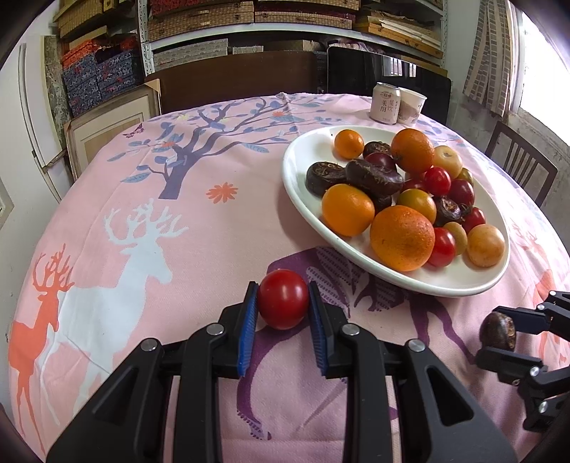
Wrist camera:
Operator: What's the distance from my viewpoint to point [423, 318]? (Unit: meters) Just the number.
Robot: 0.12
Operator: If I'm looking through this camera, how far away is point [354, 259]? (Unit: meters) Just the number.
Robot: 0.12
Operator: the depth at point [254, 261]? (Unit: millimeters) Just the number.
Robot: 160
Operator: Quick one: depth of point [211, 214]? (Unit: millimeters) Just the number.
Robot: 194
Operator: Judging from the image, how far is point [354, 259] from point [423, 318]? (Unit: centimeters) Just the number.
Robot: 7
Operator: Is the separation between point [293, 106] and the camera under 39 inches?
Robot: Yes
